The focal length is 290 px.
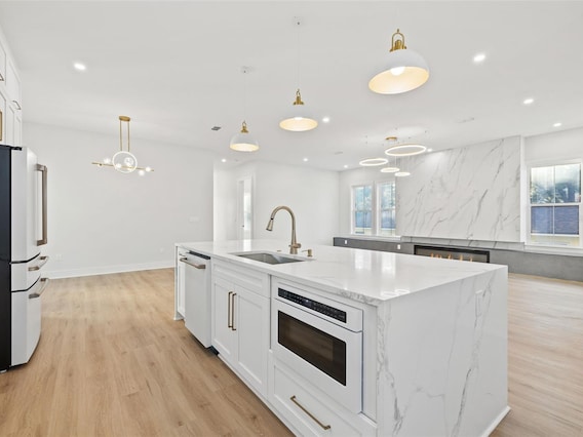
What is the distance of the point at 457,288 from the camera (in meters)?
1.38

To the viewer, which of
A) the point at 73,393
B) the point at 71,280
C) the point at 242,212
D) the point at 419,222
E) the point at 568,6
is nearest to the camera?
the point at 73,393

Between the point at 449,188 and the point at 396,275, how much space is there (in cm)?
658

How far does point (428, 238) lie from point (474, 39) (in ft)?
18.2

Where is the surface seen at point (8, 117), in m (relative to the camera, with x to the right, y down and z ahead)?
(-2.81, -1.00, 2.81)

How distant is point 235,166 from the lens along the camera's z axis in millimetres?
9454

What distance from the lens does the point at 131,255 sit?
626 cm

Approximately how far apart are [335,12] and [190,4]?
119cm

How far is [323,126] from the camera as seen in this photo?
17.7 feet

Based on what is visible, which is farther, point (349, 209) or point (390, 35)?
point (349, 209)

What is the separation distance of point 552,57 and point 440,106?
53.8 inches

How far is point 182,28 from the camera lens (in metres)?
2.62

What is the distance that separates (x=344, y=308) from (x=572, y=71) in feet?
14.0

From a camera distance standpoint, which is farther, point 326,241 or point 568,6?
point 326,241

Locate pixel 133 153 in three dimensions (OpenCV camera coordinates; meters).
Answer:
(-3.47, -1.43, 6.29)

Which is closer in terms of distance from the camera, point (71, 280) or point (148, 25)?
point (148, 25)

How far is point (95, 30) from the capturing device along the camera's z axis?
104 inches

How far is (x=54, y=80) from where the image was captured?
11.9 ft

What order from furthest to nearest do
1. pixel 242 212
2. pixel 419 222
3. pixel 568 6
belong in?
pixel 242 212 > pixel 419 222 > pixel 568 6

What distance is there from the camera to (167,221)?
22.1 ft

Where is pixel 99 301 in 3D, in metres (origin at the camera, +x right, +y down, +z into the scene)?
(-2.74, 1.17, 4.06)

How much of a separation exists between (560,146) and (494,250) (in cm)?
235

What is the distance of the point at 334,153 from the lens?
7534mm
